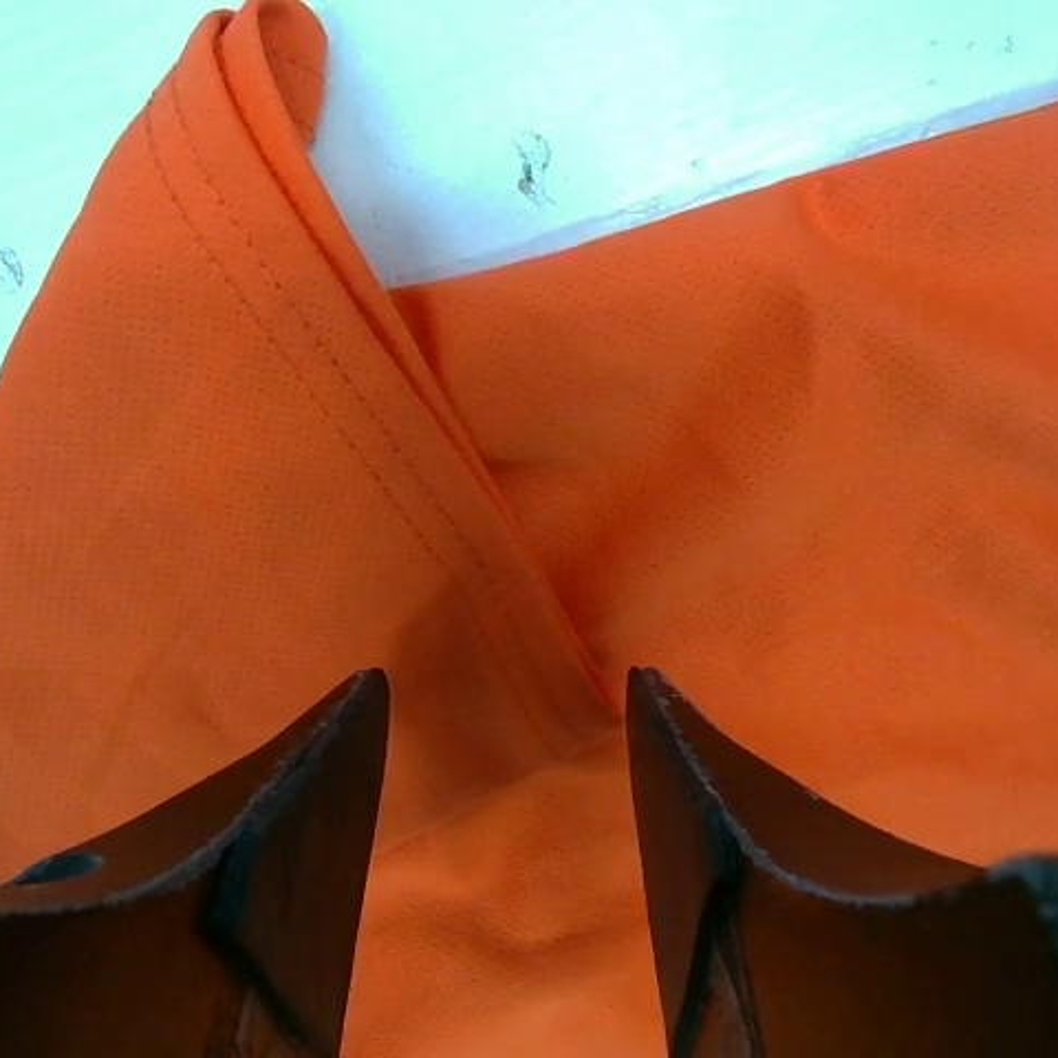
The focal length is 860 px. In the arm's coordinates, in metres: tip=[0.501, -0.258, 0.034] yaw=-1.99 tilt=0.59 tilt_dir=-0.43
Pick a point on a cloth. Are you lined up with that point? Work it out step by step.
Cloth: pixel (862, 446)
Where the gripper would land: (510, 659)
Offset right in the image ≈ 0.063 m
Offset up in the image ≈ 0.038 m
Image right, in the arm's axes = (cos(yaw), sin(yaw)) = (cos(-1.99), sin(-1.99)) = (-0.407, -0.913)
Image up, in the arm's axes = (-sin(yaw), cos(yaw)) = (0.913, -0.407)
Move = offset right × image right + offset up × image up = 0.063 × (-0.407, -0.913) + 0.038 × (0.913, -0.407) = (0.009, -0.073) m
Goal = tip + move = (0.501, -0.258) + (0.009, -0.073) = (0.510, -0.331) m
Length of the move = √(0.009² + (-0.073)²) = 0.074 m
Lined up (within 0.02 m)? 0.074 ≥ 0.02, so no
